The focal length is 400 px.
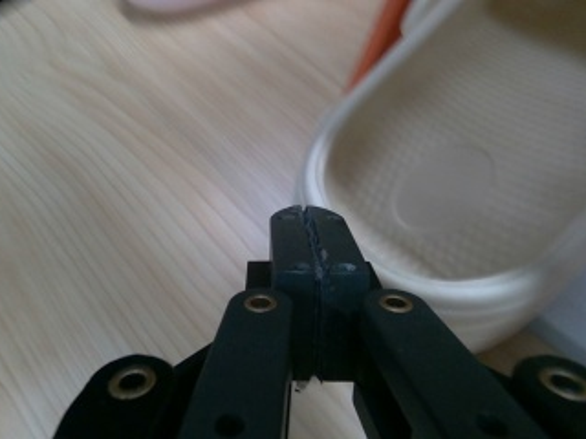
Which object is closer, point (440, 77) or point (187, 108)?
point (440, 77)

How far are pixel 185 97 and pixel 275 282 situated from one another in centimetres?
17.5

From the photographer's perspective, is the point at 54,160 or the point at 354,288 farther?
the point at 54,160

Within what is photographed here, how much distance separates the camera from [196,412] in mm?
49

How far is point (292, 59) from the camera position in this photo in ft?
0.747

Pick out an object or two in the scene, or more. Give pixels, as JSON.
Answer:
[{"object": "cream clog", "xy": [471, 174]}]

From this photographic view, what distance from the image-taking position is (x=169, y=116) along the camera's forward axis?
0.717 ft

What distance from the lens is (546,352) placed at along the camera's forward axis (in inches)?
5.34

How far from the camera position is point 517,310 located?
12.4 centimetres

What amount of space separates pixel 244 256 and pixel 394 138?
0.079 m

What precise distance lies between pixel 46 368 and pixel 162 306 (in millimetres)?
53

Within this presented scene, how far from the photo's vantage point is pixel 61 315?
0.169m

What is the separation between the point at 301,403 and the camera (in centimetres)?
14.2

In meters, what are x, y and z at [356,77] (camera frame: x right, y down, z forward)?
(0.029, -0.065, 0.184)

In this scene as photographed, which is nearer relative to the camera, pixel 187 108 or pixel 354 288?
pixel 354 288

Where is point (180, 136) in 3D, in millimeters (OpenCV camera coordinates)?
(-60, -45, 210)

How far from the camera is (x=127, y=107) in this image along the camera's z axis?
22.6 centimetres

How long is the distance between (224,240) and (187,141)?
0.064 m
